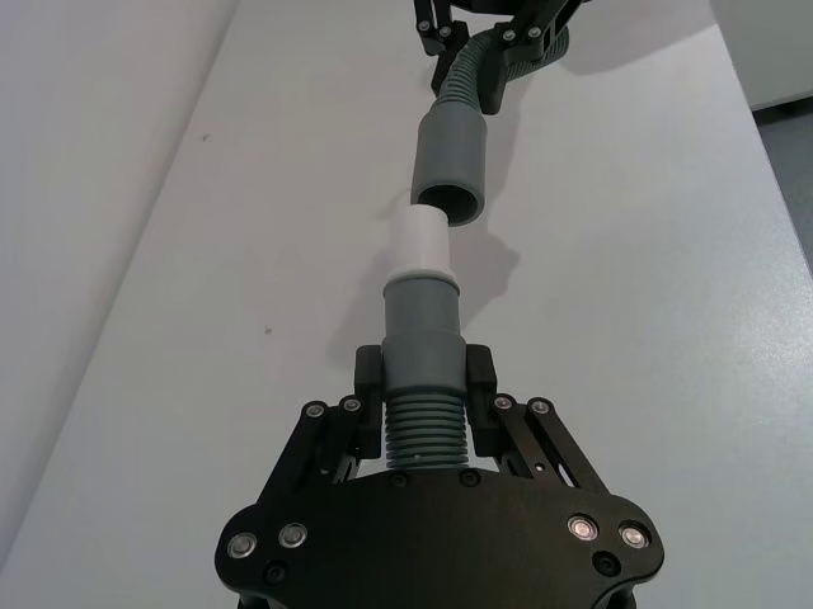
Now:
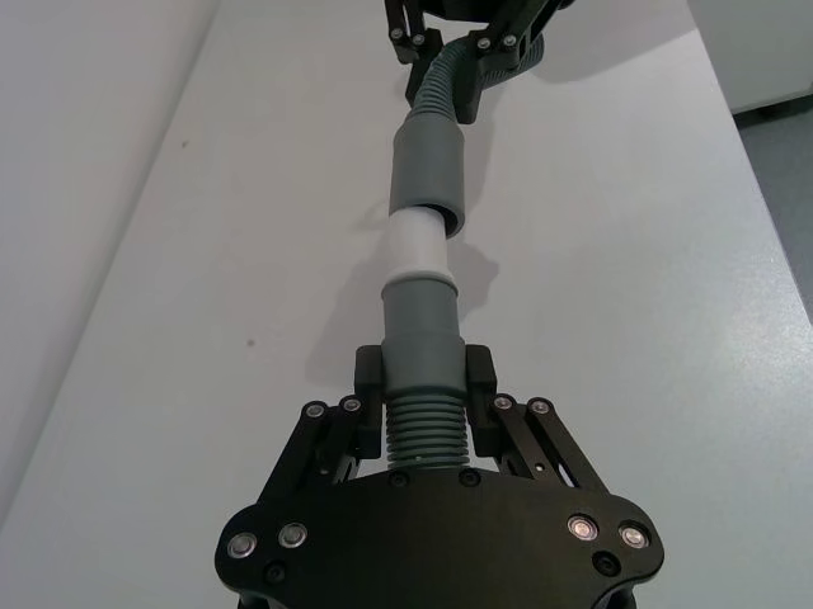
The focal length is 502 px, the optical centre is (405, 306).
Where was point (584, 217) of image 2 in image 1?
[601, 210]
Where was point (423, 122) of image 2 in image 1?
[448, 110]
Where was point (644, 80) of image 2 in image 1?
[663, 75]
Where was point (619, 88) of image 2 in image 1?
[638, 83]
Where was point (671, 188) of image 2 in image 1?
[688, 182]
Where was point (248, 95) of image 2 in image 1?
[269, 88]
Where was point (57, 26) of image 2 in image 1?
[88, 19]
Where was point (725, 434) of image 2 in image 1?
[737, 422]
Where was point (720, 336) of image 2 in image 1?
[734, 327]
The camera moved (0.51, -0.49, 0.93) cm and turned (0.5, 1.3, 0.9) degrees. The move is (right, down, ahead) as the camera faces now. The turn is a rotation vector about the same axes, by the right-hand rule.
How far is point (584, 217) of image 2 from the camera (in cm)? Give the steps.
Match in image 1: (601, 210)
Lens distortion: small
Without the rotation = (601, 210) rotated by (-0.5, -1.3, -0.9) degrees = (586, 212)
Shift in y = 212 - 217 = -5 px, too small to triangulate
Estimated depth: about 33.7 cm
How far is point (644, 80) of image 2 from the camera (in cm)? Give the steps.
Match in image 1: (663, 75)
Lens distortion: small
Without the rotation = (663, 75) rotated by (-0.5, -1.3, -0.9) degrees = (644, 79)
Shift in y = 79 - 80 = -1 px, too small to triangulate
Estimated depth: about 39.8 cm
